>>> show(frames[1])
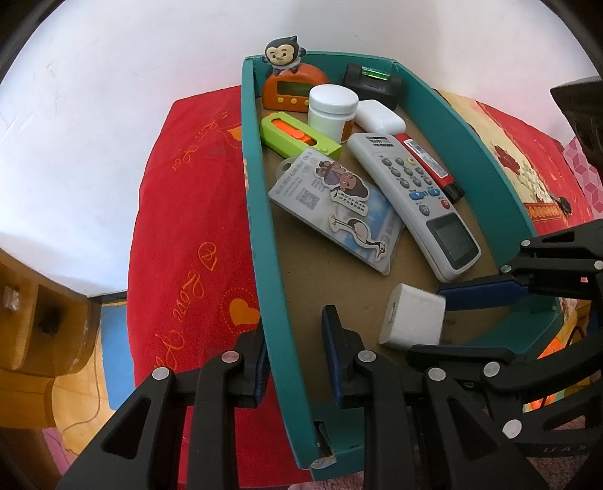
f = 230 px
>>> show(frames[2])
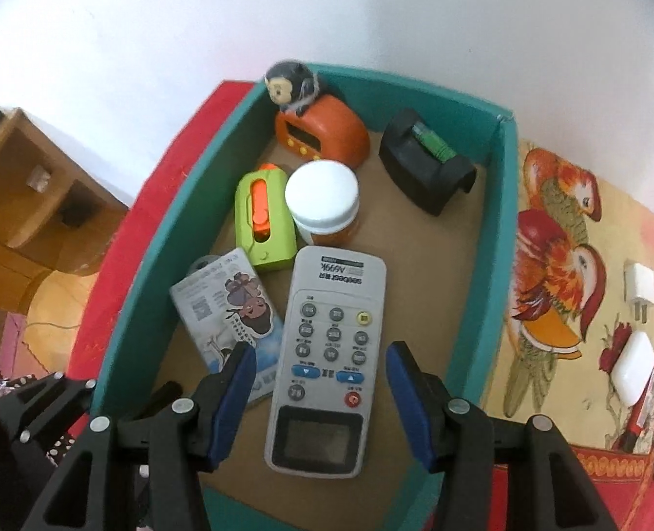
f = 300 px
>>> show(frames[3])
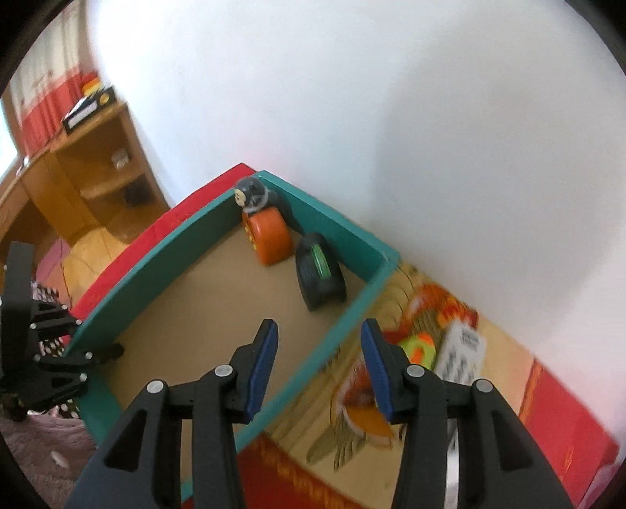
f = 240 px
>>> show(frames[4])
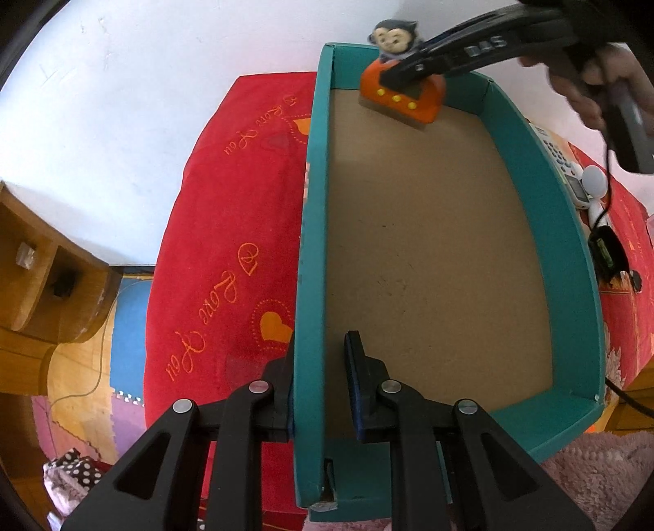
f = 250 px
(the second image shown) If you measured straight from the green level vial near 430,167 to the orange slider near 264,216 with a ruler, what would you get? Roughly 0.110m.
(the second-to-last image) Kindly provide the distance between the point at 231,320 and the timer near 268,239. Just about 0.084m.
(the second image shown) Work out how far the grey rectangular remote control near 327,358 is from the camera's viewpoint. 0.156m.
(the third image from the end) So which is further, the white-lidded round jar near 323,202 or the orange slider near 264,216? The orange slider sits farther back.
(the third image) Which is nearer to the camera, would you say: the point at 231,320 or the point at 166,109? I'd say the point at 231,320.
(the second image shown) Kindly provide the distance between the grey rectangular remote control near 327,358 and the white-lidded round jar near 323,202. It's about 0.084m.
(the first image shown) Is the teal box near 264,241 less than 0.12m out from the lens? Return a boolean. true
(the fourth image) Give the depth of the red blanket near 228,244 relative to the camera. The red blanket near 228,244 sits about 0.138m away.
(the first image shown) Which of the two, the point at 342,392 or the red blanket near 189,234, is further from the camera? It's the red blanket near 189,234.
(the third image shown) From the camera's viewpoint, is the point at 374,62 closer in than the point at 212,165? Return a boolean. true
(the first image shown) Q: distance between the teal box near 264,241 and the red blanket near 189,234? That's roughly 0.087m.
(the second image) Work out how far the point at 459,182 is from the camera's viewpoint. Approximately 0.160m.
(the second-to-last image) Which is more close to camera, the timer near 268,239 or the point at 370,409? the point at 370,409
